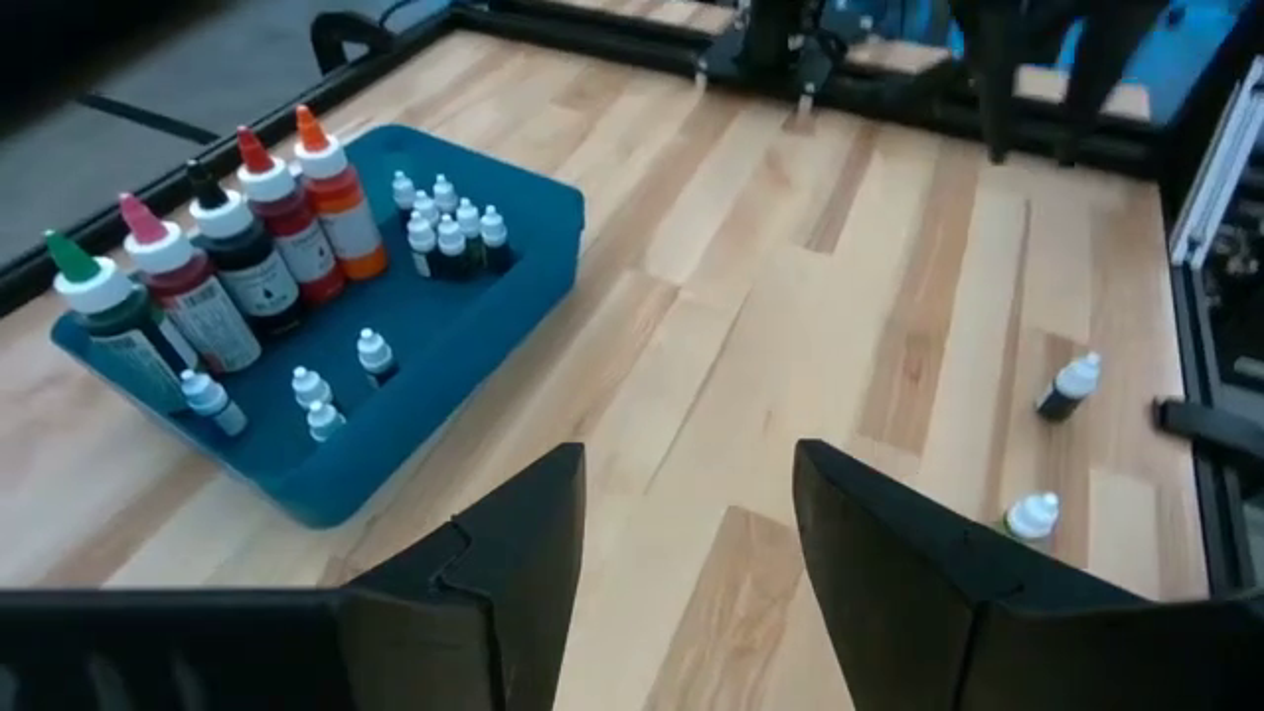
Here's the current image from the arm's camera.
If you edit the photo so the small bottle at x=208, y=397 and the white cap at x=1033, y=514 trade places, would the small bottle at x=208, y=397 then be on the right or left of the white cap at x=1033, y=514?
Right
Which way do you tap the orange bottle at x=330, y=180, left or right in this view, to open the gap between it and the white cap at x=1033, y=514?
Left
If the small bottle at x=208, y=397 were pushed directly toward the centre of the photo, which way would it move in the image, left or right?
Right
